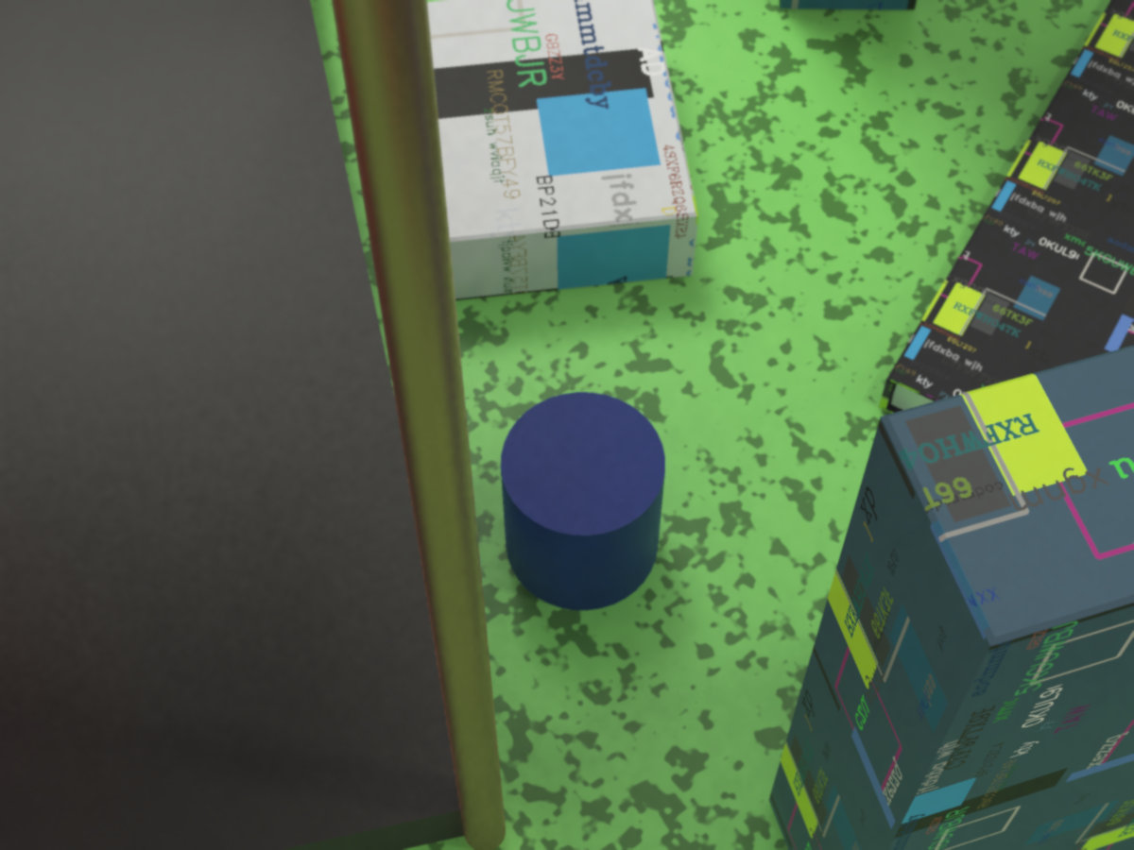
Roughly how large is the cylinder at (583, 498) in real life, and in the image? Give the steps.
Actual span ≈ 5.4 cm
Edges: (583, 392), (583, 609)
Span in pixels = 609 − 392 = 217 px
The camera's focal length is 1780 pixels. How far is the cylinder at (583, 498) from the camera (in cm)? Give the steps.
Depth = focal length × actual span / span in pixels = 1780 × 5.4 / 217 = 44.3 cm
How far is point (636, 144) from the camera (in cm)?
47.3
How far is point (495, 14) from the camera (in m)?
0.50
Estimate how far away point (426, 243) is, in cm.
20.7
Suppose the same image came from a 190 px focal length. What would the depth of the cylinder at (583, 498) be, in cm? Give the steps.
Depth = focal length × actual span / span in pixels = 190 × 5.4 / 217 = 4.7 cm
